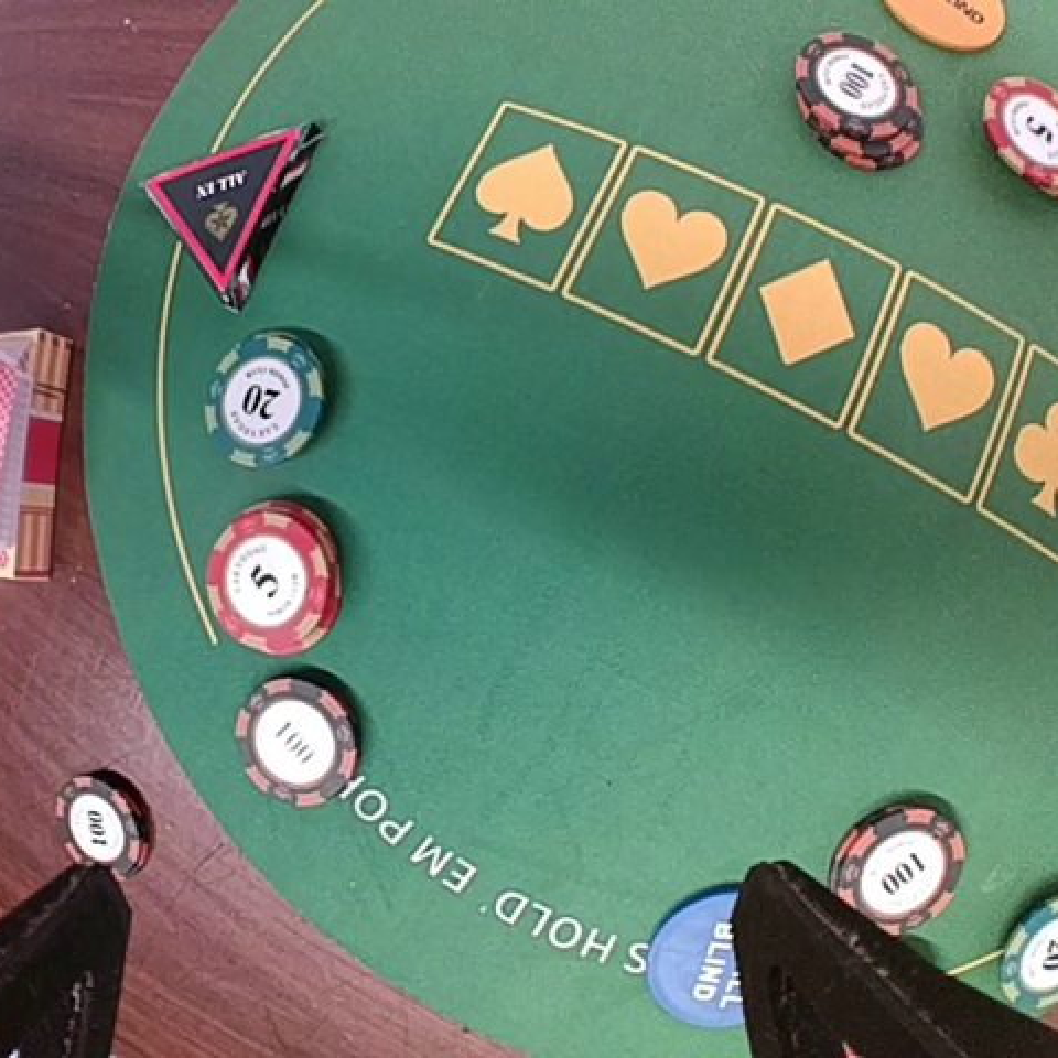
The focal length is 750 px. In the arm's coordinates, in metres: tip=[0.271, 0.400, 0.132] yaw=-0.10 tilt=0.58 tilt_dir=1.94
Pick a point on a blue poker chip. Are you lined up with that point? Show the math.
Blue poker chip: at (263, 408)
Going straight down, the gripper lands at: (547, 751)
Gap right in the picture ≈ -0.079 m
Gap up in the picture ≈ 0.102 m
Picture right, in the arm's axes = (cos(yaw), sin(yaw)) = (cos(-0.10), sin(-0.10)) = (0.995, -0.100)
Picture up, in the arm's axes = (-sin(yaw), cos(yaw)) = (0.100, 0.995)
Move = gap right × picture right + gap up × picture up = -0.079 × (0.995, -0.100) + 0.102 × (0.100, 0.995) = (-0.068, 0.109) m
Goal = tip + move = (0.271, 0.400) + (-0.068, 0.109) = (0.203, 0.509) m
Length of the move = √((-0.068)² + 0.109²) = 0.128 m
Lined up (within 0.02 m)? 0.128 ≥ 0.02, so no
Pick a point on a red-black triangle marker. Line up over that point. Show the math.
Red-black triangle marker: at (223, 203)
Going straight down, the gripper lands at: (547, 751)
Gap right in the picture ≈ -0.095 m
Gap up in the picture ≈ 0.174 m
Picture right, in the arm's axes = (cos(yaw), sin(yaw)) = (cos(-0.10), sin(-0.10)) = (0.995, -0.100)
Picture up, in the arm's axes = (-sin(yaw), cos(yaw)) = (0.100, 0.995)
Move = gap right × picture right + gap up × picture up = -0.095 × (0.995, -0.100) + 0.174 × (0.100, 0.995) = (-0.077, 0.183) m
Goal = tip + move = (0.271, 0.400) + (-0.077, 0.183) = (0.194, 0.583) m
Length of the move = √((-0.077)² + 0.183²) = 0.199 m
Lined up already (within 0.02 m)? 0.199 ≥ 0.02, so no
